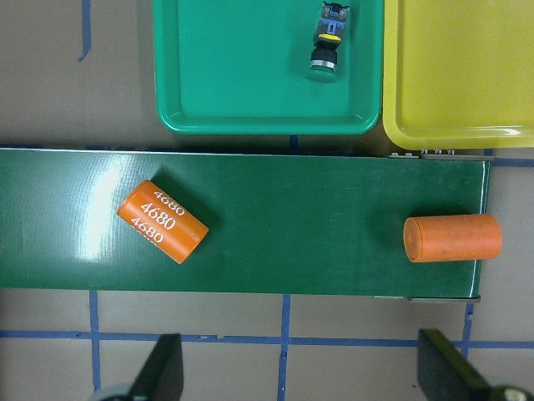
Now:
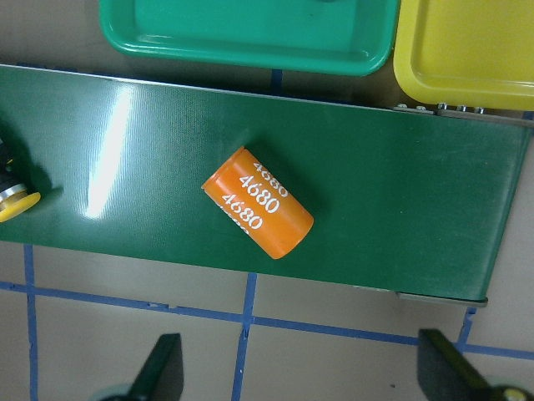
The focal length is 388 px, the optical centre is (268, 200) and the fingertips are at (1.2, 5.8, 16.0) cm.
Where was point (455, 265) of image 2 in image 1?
[448, 269]
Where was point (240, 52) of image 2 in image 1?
[266, 125]
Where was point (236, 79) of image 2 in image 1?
[261, 145]
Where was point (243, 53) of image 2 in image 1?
[268, 126]
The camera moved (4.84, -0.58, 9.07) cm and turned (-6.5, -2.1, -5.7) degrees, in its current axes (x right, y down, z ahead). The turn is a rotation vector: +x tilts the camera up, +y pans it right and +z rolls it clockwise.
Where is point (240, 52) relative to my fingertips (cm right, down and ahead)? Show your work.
Same point in image 1: (266, 125)
Lens distortion: small
Without the rotation = (266, 125) rotated by (6.5, 2.1, 5.7) degrees = (290, 79)
Parallax in x = 290 − 240 = 50 px
Pixels from centre = 290 − 268 = 22 px
Depth = (focal length × move right − pixels from centre × move ahead) ÷ parallax = (388 × 4.84 − 22 × 9.07) ÷ 50 = (1877.92 − 199.54) ÷ 50 = 1678.38 ÷ 50 = 33.6 cm
Right of the camera = (x − centre x) × depth ÷ focal length = (240 − 268) × 33.6 ÷ 388 = -2.4 cm
Down from the camera = (y − centre y) × depth ÷ focal length = (52 − 200) × 33.6 ÷ 388 = -12.8 cm
From the fingertips = (right, down, depth) − fingertips = (-2.4, -12.8, 33.6) − (1.2, 5.8, 16.0) = (-3.6, -18.6, 17.6) cm
If I closed now, would that point be between the fingertips? no
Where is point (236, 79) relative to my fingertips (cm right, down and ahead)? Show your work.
Same point in image 1: (261, 145)
Lens distortion: small
Without the rotation = (261, 145) rotated by (6.5, 2.1, 5.7) degrees = (283, 99)
Parallax in x = 283 − 236 = 47 px
Pixels from centre = 283 − 268 = 15 px
Depth = (focal length × move right − pixels from centre × move ahead) ÷ parallax = (388 × 4.84 − 15 × 9.07) ÷ 47 = (1877.92 − 136.05) ÷ 47 = 1741.87 ÷ 47 = 37.1 cm
Right of the camera = (x − centre x) × depth ÷ focal length = (236 − 268) × 37.1 ÷ 388 = -3.1 cm
Down from the camera = (y − centre y) × depth ÷ focal length = (79 − 200) × 37.1 ÷ 388 = -11.6 cm
From the fingertips = (right, down, depth) − fingertips = (-3.1, -11.6, 37.1) − (1.2, 5.8, 16.0) = (-4.3, -17.4, 21.1) cm
If I closed now, would that point be between the fingertips? no
